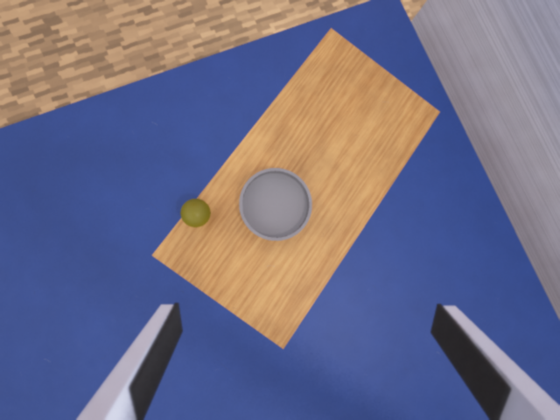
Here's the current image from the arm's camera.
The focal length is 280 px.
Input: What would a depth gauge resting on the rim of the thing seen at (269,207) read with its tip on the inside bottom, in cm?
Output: 1.3
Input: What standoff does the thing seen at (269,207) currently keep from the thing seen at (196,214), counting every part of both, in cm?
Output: 4.3
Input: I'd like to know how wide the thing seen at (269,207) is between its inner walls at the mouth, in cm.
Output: 10.4
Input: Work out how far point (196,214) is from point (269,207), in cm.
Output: 11.3
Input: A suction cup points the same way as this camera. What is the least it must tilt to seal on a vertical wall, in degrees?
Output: 81
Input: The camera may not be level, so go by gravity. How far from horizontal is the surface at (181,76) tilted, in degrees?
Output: 0
